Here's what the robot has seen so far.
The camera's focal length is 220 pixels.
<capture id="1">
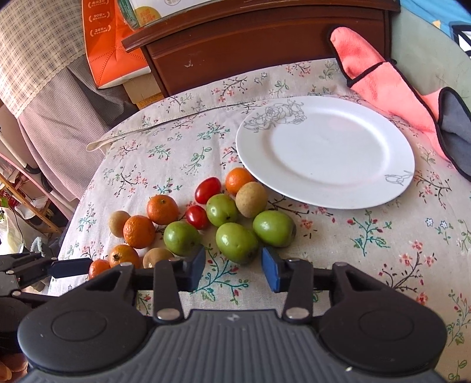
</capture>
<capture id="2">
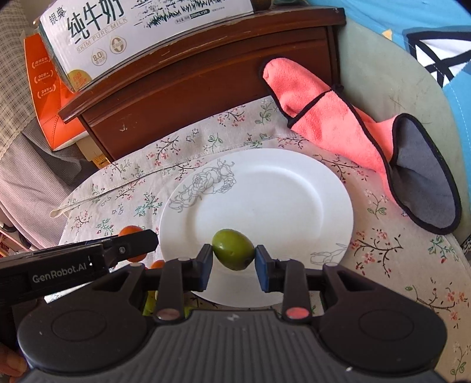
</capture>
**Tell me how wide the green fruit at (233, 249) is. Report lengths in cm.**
3.0 centimeters

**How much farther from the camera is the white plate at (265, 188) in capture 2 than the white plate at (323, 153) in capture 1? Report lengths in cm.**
3.7 centimeters

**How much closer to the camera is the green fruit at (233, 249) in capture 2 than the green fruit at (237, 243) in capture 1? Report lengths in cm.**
2.1 centimeters

